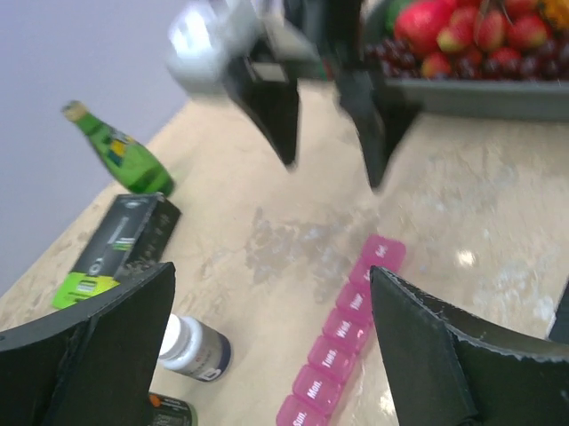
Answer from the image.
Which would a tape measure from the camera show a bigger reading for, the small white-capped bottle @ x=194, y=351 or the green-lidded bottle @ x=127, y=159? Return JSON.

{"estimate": "the green-lidded bottle"}

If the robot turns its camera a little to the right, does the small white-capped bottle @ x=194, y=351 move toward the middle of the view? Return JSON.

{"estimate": "no"}

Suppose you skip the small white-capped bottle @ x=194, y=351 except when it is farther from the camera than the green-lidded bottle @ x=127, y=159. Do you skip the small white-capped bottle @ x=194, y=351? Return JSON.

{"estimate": "yes"}

